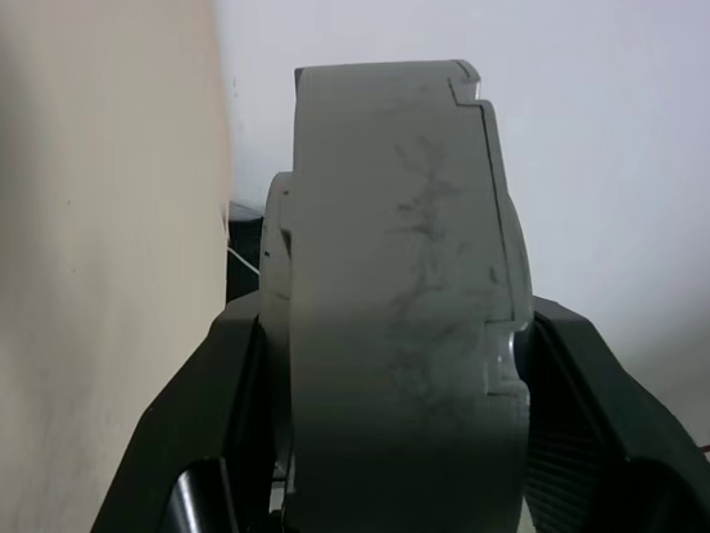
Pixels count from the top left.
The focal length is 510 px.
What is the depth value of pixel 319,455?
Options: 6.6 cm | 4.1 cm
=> 6.6 cm
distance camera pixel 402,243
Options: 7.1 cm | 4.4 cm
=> 7.1 cm
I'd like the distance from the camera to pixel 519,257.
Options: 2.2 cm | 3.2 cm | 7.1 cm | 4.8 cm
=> 7.1 cm
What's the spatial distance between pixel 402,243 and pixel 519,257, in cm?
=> 1.6 cm.
